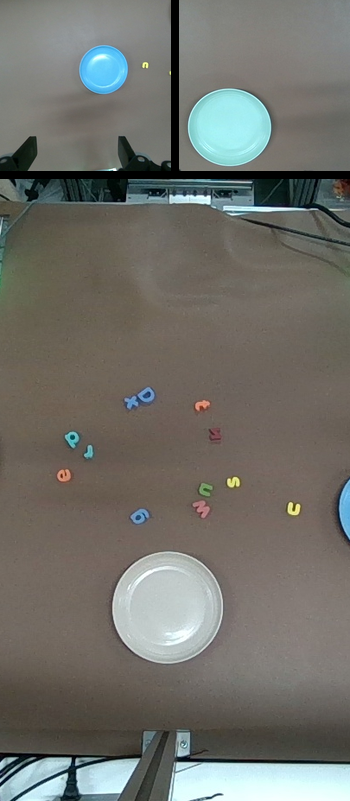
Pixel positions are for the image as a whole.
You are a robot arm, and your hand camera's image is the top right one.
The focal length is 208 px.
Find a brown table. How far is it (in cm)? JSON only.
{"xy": [326, 40], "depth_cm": 48.4}
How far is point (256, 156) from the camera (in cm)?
52.0
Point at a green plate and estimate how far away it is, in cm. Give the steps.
Position in the image: (230, 127)
Edges: (187, 127), (271, 127)
Apparent size = 271 - 187 = 84 px
Real size ~ 20.0 cm
Distance = focal length * real size / apparent size = 208 * 20.0 / 84 = 49.5 cm
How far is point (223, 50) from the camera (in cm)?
47.7
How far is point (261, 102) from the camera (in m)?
0.49
